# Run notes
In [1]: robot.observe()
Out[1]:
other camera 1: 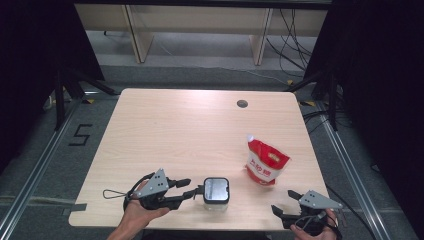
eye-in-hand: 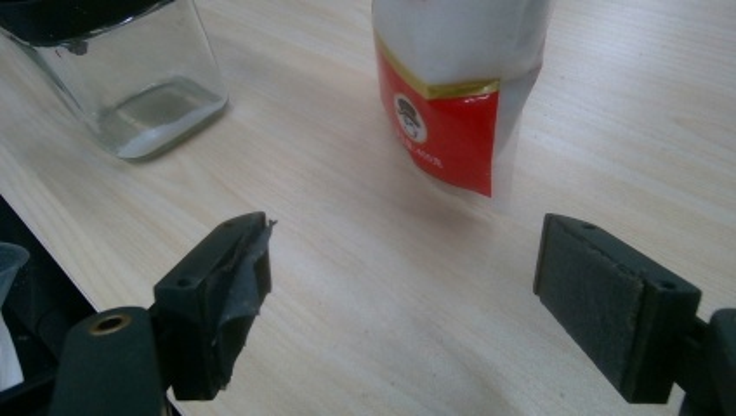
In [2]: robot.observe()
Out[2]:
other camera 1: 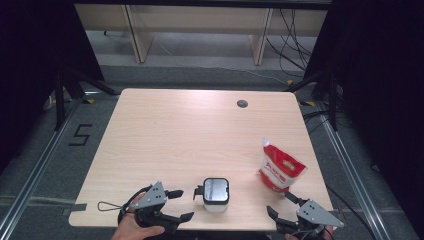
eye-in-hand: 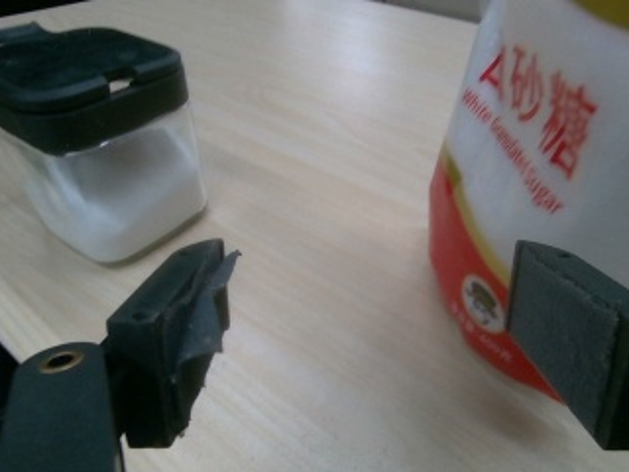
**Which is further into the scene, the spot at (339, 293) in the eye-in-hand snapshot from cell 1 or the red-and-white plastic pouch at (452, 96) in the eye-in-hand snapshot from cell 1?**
spot at (339, 293) in the eye-in-hand snapshot from cell 1

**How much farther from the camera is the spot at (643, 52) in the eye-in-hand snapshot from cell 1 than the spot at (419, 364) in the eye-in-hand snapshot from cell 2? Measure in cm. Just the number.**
6.3

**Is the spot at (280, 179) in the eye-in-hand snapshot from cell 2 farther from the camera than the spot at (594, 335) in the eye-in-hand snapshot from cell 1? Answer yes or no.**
yes

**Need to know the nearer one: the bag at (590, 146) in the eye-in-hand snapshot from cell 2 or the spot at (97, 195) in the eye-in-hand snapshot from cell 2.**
bag at (590, 146) in the eye-in-hand snapshot from cell 2

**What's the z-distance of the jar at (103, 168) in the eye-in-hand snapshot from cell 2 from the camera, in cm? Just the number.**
18.5

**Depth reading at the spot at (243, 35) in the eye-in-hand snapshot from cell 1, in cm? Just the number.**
29.1

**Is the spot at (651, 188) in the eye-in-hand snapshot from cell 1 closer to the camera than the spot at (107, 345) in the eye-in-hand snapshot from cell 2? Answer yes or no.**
no

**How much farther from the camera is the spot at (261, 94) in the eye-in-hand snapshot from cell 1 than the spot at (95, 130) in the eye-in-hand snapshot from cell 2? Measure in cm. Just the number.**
6.7

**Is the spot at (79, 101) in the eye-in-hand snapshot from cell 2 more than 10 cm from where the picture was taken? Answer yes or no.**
yes

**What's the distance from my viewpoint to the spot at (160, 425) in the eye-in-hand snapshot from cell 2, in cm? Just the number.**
6.9

